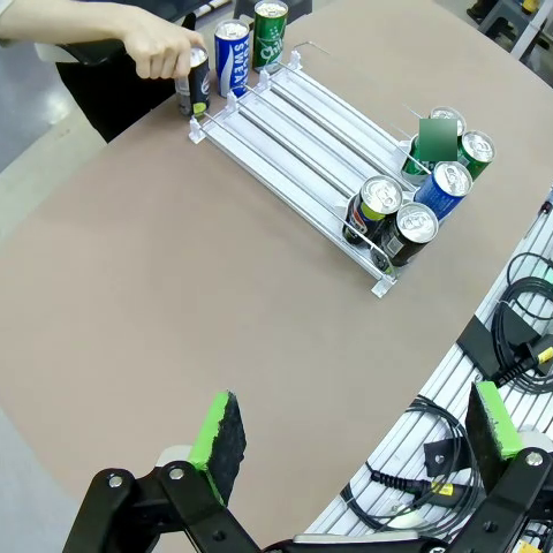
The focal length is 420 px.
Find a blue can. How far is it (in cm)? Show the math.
Pixel: (447, 184)
Endpoints: (429, 175), (460, 200)
Size in the image = sqrt((460 - 429)**2 + (200 - 175)**2) = 40 px
Real size ~ 4.9 cm
Distance from the camera = focal length * real size / size in the image = 420 * 4.9 / 40 = 51.5 cm
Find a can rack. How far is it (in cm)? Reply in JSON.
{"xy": [311, 149], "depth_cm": 62.0}
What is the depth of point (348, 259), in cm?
58.1
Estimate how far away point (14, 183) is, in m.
1.419
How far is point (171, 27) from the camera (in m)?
0.451
